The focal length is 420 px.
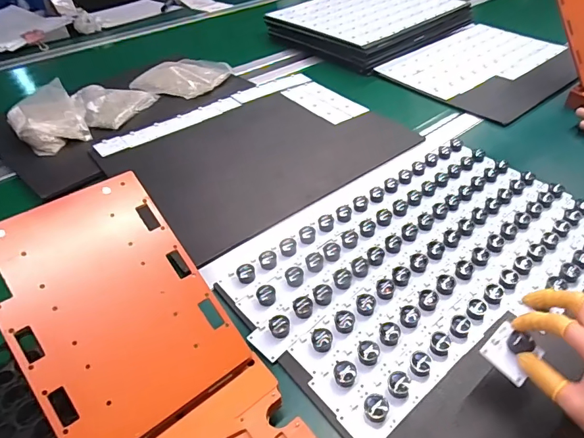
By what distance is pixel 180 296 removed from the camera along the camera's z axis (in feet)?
1.352

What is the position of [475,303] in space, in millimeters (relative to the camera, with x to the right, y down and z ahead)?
(212, 98, 465)

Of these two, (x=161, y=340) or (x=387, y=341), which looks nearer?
(x=161, y=340)

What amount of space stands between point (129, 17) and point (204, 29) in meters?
0.234

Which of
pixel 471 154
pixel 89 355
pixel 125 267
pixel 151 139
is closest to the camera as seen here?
pixel 89 355

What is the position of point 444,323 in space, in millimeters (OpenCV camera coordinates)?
(172, 118, 456)

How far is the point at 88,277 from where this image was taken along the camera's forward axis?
1.324 feet

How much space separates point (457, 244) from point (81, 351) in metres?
0.443

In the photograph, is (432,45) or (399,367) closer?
(399,367)

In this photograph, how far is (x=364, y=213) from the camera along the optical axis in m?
0.603

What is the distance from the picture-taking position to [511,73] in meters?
0.931

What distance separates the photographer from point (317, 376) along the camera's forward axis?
1.390 feet

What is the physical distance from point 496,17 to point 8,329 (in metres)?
2.266

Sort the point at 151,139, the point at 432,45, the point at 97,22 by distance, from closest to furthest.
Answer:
the point at 151,139 < the point at 432,45 < the point at 97,22

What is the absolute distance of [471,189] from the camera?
610 mm

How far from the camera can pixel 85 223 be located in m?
0.427

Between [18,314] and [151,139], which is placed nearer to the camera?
[18,314]

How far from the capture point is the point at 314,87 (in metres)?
0.907

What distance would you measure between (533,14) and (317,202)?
6.032ft

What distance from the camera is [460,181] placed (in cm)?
63.6

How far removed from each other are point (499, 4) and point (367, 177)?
1.805 meters

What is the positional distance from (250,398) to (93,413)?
0.129 meters

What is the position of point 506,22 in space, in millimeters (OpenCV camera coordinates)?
(1033, -944, 1920)
